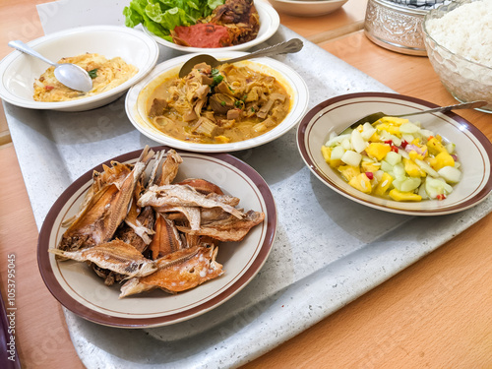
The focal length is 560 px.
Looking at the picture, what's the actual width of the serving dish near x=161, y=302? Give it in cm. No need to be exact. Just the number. 21
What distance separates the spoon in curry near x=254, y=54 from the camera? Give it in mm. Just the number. 734
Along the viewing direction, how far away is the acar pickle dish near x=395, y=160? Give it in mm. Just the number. 583
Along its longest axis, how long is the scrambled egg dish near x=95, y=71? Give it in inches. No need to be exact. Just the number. 5
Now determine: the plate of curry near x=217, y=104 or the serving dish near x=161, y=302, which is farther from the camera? plate of curry
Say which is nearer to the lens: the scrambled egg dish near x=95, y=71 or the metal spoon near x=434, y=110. metal spoon
